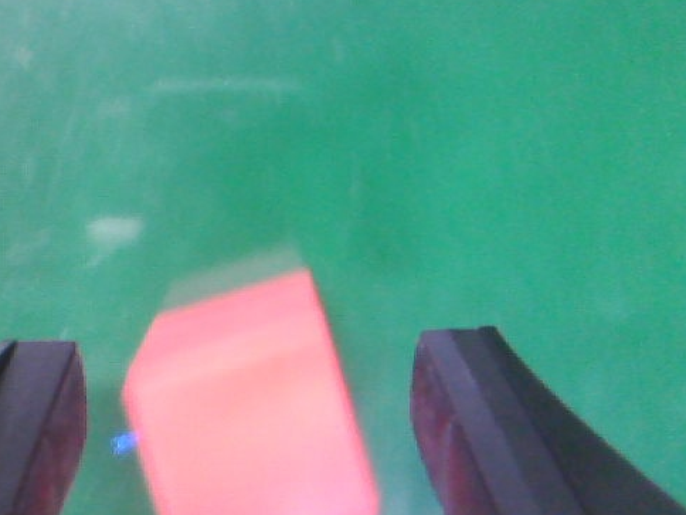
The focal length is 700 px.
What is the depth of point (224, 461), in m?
0.120
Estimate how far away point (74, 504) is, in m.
0.162
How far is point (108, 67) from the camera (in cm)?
15.0
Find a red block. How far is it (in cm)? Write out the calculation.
Position in the image: (257, 467)
Edge pixels: (142, 460), (348, 398)
Size in the image = √((348 − 142)² + (460 − 398)²) = 215 px
Actual size ≈ 3.7 cm
Distance from the camera = focal length × actual size / size in the image = 700 × 3.7 / 215 = 12.0 cm
